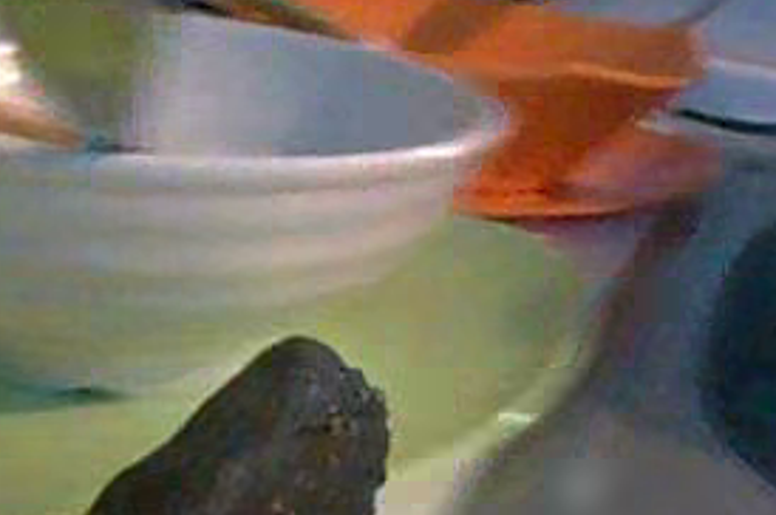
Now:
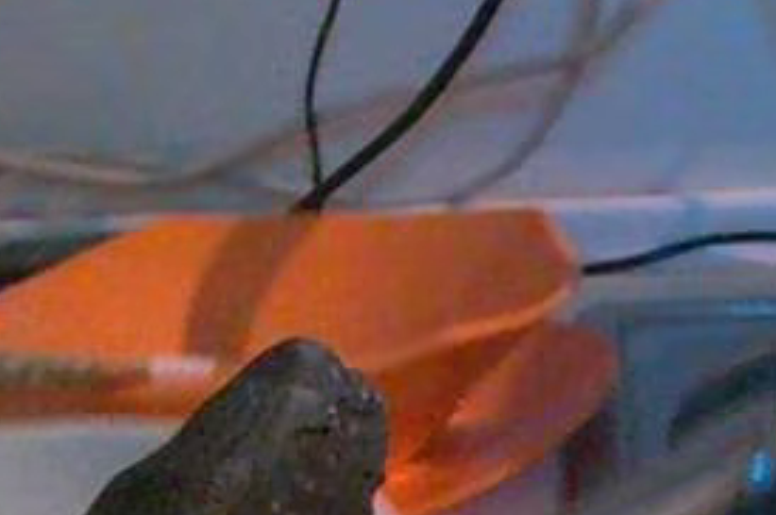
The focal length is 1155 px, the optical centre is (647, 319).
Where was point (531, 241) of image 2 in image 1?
[673, 47]
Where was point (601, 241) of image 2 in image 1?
[747, 102]
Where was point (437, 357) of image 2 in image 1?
[567, 89]
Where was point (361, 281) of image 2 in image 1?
[533, 59]
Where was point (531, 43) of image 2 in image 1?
out of view
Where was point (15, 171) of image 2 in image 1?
out of view
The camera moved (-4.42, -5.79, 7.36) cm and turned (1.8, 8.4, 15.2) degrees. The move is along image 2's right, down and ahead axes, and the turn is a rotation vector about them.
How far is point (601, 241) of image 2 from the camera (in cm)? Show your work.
Match in image 1: (747, 102)
Lens distortion: small
Corrected for the turn = (747, 102) rotated by (-1.8, -8.4, -15.2) degrees = (524, 142)
Shift in y = 142 - 241 = -99 px
Pixels from centre = 142 - 319 = -177 px
Depth = (focal length · move down - pixels from centre · move ahead) / shift = (1155 · (-5.79) - (-177) · 7.36) / (-99) = (-6687.45 - (-1302.72)) / (-99) = -5384.73 / (-99) = 54.4 cm
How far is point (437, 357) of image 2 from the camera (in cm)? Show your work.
Match in image 1: (567, 89)
Lens distortion: small
Corrected for the turn = (567, 89) rotated by (-1.8, -8.4, -15.2) degrees = (342, 173)
Shift in y = 173 - 357 = -184 px
Pixels from centre = 173 - 319 = -146 px
Depth = (focal length · move down - pixels from centre · move ahead) / shift = (1155 · (-5.79) - (-146) · 7.36) / (-184) = (-6687.45 - (-1074.56)) / (-184) = -5612.89 / (-184) = 30.5 cm
